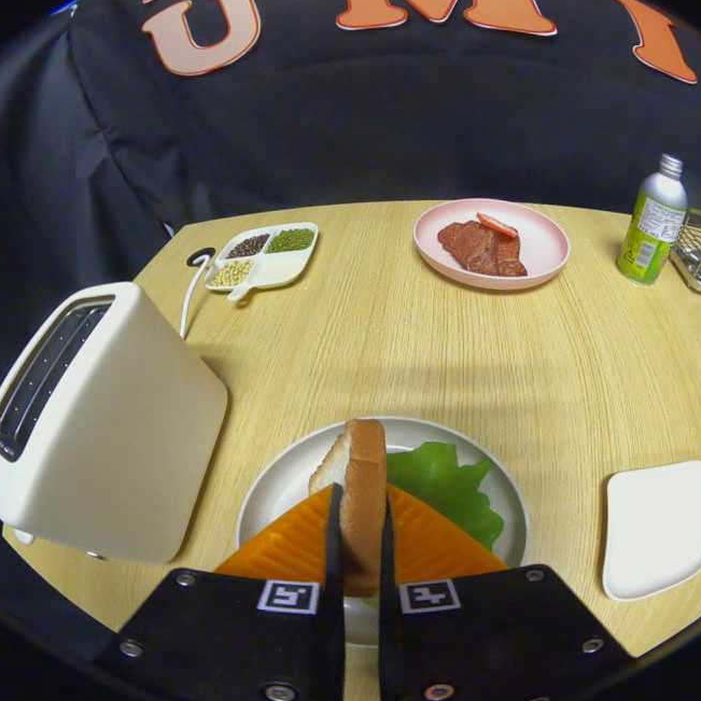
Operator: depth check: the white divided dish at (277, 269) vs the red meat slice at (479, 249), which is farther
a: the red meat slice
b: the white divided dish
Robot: b
